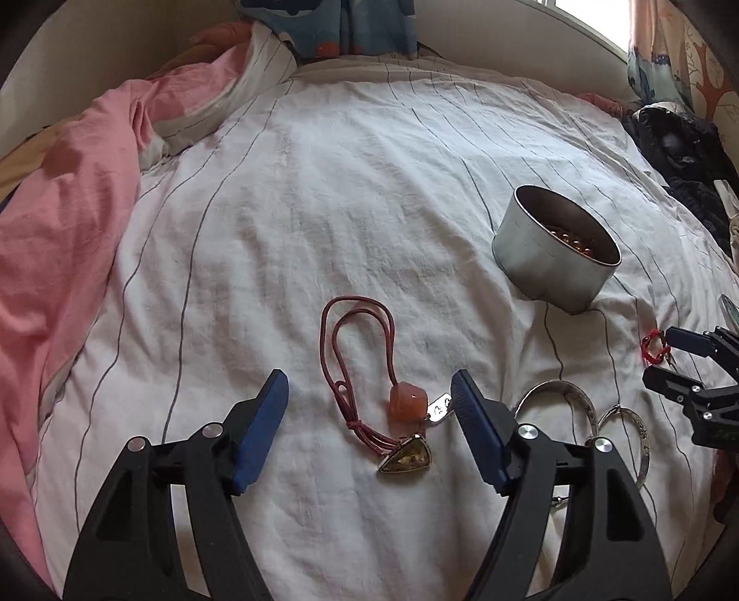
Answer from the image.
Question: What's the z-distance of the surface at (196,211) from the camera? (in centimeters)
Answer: 18.2

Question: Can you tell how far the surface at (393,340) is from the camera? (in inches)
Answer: 5.4

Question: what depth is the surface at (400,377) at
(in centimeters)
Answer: 12.7

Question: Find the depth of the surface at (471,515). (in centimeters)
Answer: 8.3

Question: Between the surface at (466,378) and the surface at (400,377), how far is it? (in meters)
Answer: 0.034

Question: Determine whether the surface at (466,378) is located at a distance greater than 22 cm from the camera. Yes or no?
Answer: No

